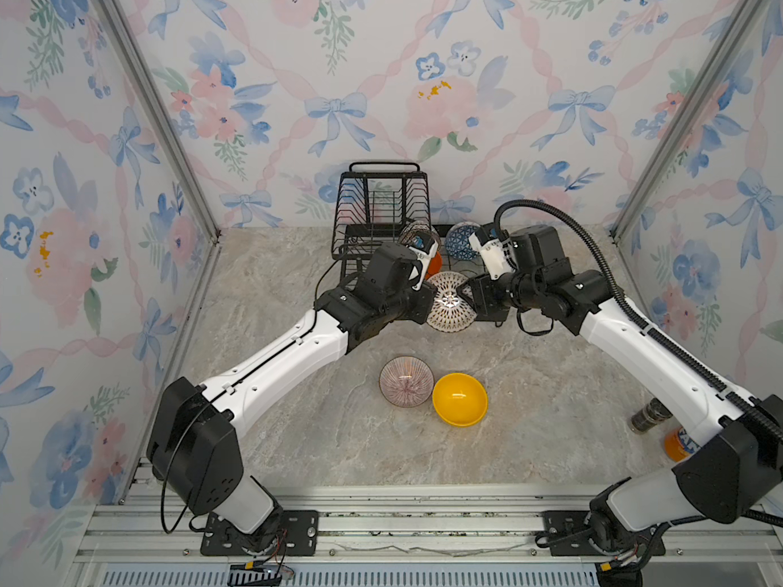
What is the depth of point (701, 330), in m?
0.94
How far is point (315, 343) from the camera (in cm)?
52.3
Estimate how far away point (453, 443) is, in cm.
85.8
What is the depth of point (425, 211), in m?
0.92
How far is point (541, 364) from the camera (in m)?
0.97
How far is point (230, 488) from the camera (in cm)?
47.4
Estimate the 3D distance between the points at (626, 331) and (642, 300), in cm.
74.4
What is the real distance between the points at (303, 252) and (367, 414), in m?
0.50
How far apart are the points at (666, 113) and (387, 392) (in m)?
0.91
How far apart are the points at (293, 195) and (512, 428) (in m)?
0.80
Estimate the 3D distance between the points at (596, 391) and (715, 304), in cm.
31.0
